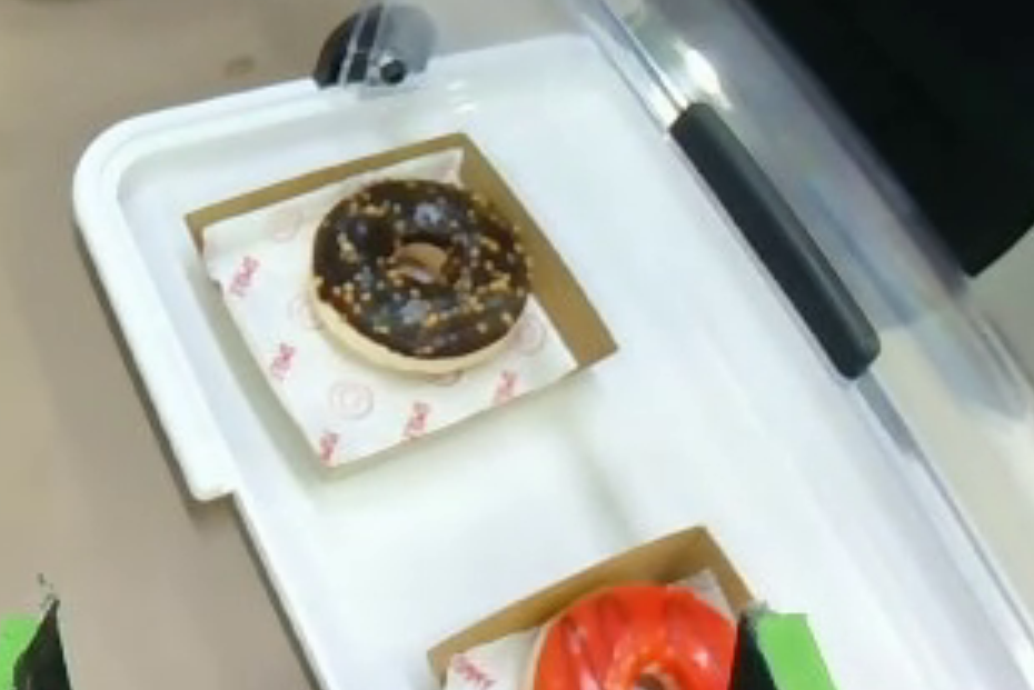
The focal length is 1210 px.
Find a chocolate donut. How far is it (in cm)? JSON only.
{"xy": [421, 271], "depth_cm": 50.5}
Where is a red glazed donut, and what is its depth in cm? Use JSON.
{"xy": [628, 671], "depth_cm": 41.6}
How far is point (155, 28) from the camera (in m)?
0.593
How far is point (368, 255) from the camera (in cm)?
50.4
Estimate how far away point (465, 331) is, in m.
0.491
